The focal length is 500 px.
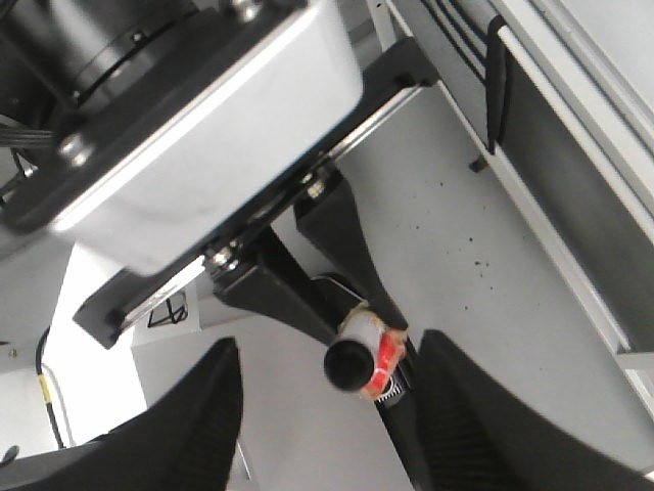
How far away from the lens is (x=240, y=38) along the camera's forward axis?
88 millimetres

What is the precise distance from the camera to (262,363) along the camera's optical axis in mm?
682

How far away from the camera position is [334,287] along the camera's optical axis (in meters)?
0.20

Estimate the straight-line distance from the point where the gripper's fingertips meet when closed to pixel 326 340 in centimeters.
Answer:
7.9

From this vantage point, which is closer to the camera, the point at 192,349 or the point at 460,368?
the point at 460,368

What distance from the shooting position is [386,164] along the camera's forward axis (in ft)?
4.04

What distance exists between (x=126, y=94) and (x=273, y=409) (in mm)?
599

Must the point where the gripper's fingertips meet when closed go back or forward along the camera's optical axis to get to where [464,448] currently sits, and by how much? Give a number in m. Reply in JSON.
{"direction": "back", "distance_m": 0.033}

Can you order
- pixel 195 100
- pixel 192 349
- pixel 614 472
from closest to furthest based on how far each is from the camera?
1. pixel 614 472
2. pixel 195 100
3. pixel 192 349

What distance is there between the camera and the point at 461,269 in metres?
1.11

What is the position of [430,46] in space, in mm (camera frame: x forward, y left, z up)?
(689, -136, 258)

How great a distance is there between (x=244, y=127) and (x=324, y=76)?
0.061 ft

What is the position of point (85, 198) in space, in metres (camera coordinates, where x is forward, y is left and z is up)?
(0.090, 0.044, 0.006)

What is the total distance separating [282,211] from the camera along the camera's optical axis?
174 millimetres

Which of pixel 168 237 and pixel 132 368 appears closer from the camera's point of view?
pixel 168 237

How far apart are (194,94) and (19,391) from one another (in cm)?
58.7

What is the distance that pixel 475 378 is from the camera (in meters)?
0.09

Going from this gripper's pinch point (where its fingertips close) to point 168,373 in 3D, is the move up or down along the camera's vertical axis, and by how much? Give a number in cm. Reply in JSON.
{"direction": "down", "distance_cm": 12.2}

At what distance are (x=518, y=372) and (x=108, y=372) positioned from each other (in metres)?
0.79

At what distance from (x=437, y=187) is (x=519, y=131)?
60.1 cm

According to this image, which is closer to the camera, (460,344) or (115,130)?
(115,130)

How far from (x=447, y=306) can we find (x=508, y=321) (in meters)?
0.13

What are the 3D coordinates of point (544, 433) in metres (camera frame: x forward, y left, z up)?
(0.074, -0.031, -0.029)

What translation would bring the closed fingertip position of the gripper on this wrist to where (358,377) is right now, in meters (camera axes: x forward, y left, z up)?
(0.031, -0.007, -0.010)

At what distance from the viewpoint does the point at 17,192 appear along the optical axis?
10.8cm

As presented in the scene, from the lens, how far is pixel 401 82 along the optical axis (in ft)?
0.58

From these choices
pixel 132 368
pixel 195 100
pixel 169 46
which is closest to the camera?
pixel 195 100
